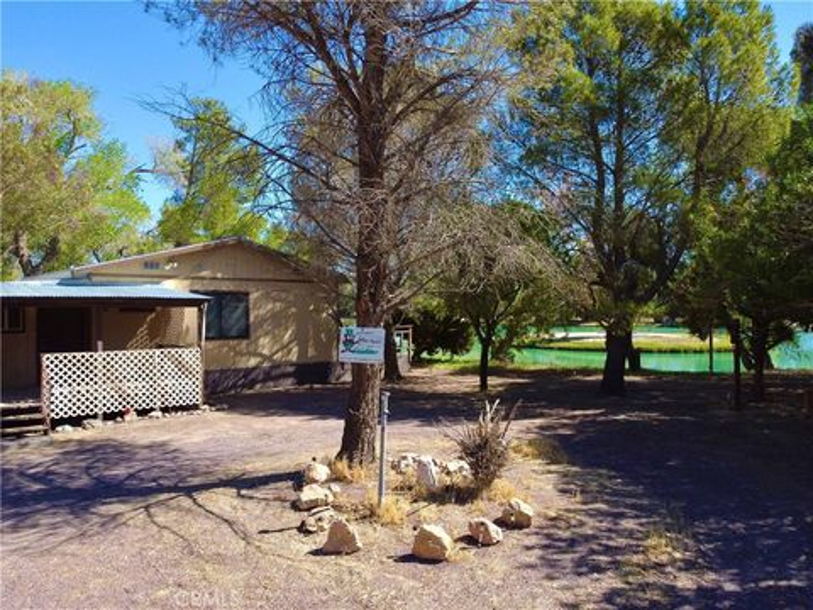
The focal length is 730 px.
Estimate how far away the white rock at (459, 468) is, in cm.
765.6
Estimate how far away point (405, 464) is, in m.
8.391
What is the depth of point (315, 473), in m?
7.932
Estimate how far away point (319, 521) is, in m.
6.465
